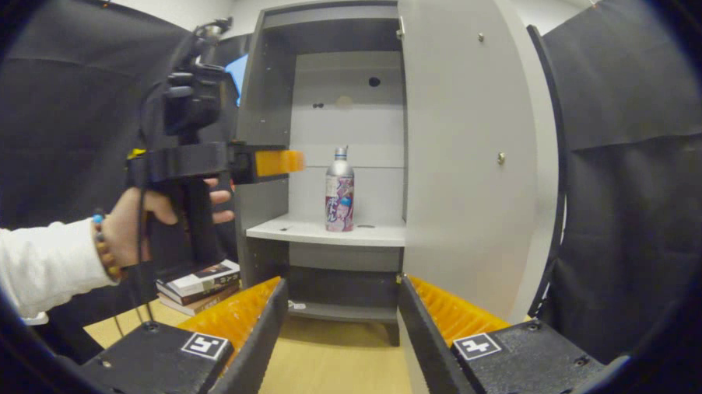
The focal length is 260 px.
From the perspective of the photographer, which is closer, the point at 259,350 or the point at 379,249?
the point at 259,350

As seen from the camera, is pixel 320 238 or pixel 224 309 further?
pixel 320 238

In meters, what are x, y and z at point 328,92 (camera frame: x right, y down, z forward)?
(-0.064, -0.347, 0.675)

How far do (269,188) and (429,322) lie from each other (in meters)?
0.556

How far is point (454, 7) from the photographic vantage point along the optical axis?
0.140m

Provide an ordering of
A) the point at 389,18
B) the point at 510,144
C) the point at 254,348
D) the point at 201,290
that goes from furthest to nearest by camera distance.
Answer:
the point at 201,290, the point at 389,18, the point at 510,144, the point at 254,348

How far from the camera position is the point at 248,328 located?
0.291 ft

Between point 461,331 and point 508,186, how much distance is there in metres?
0.085

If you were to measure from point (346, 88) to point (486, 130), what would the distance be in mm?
623

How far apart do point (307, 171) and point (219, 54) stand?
3.199 ft

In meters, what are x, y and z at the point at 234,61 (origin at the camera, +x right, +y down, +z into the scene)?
(-0.568, -0.748, 0.961)

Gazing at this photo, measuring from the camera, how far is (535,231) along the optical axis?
0.286ft

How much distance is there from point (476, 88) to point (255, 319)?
0.206 meters

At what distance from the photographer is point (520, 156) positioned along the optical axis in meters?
0.101

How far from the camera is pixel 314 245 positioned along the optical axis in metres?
0.723

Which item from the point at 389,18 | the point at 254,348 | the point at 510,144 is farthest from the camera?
the point at 389,18

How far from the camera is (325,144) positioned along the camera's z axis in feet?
2.253

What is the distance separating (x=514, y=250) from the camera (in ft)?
0.339

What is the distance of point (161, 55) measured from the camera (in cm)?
70.5

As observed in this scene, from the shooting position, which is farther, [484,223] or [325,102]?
[325,102]

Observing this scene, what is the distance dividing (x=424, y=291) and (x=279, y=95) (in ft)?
2.111

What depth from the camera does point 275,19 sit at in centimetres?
45.9

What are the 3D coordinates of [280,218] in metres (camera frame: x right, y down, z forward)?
(-0.179, 0.064, 0.618)
